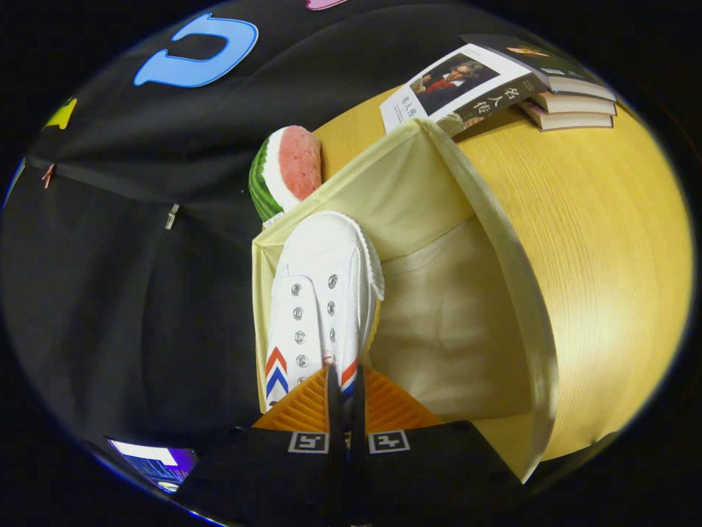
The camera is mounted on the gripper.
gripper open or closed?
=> Looks nearly closed, pinching the shoe
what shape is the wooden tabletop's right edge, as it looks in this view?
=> Curved, bulging outward
I want to know how far the surface at column 336, row 390 is from the camera.
=> 107 mm
At what distance from the camera does the surface at column 457, row 384 appear?
=> 232 mm
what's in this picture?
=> A gripper is at a white sneaker with red and blue chevrons in a pale yellow fabric bin on a wood-look table, with books and a plush watermelon slice behind it.
